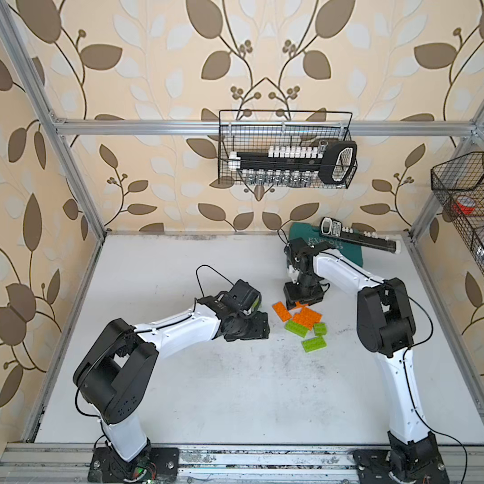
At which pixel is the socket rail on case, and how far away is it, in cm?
(329, 226), 116.0 cm
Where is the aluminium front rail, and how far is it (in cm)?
(305, 468), 76.6 cm
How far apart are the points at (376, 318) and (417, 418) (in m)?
0.23
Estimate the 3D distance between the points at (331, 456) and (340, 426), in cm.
7.6
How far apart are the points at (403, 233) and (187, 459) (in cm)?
105.8
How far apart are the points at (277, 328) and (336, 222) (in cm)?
44.6
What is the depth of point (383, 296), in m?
0.66
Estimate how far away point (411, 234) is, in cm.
125.0
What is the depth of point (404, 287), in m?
0.63
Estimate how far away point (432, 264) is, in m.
1.18
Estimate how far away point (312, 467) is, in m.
0.77
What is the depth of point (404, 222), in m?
1.23
